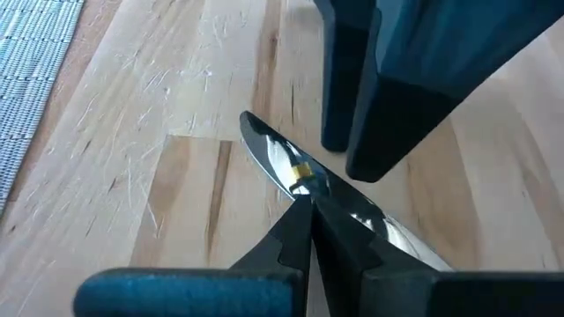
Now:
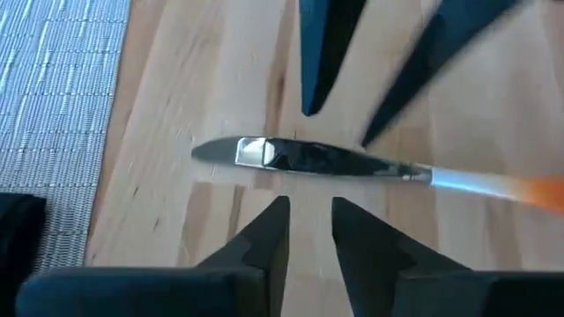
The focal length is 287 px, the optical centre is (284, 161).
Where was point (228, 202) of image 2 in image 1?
[212, 159]
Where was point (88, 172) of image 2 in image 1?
[22, 122]
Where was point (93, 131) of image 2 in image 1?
[37, 78]
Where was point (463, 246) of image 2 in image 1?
[503, 206]
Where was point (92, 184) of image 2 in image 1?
[26, 136]
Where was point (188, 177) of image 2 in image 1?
[159, 129]
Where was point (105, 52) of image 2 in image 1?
[63, 0]
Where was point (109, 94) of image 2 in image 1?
[64, 41]
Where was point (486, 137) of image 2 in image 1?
[500, 95]
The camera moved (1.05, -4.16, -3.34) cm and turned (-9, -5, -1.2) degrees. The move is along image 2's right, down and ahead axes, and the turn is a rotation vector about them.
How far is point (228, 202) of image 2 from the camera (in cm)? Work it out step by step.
Same point in image 1: (212, 159)
Lens distortion: small
With the camera's turn undone = (212, 159) rotated by (9, 5, 1.2) degrees = (238, 113)
Disparity in y = 113 - 202 = -89 px
Pixels from centre = 113 - 161 = -48 px
Depth = (focal length * move down - pixels from centre * move ahead) / disparity = (287 * (-4.16) - (-48) * (-3.34)) / (-89) = (-1193.92 - 160.32) / (-89) = -1354.24 / (-89) = 15.2 cm
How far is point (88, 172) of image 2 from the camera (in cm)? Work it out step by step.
Same point in image 1: (22, 122)
Lens distortion: small
With the camera's turn undone = (22, 122) rotated by (9, 5, 1.2) degrees = (58, 74)
Disparity in y = 74 - 172 = -98 px
Pixels from centre = 74 - 161 = -87 px
Depth = (focal length * move down - pixels from centre * move ahead) / disparity = (287 * (-4.16) - (-87) * (-3.34)) / (-98) = (-1193.92 - 290.58) / (-98) = -1484.5 / (-98) = 15.1 cm
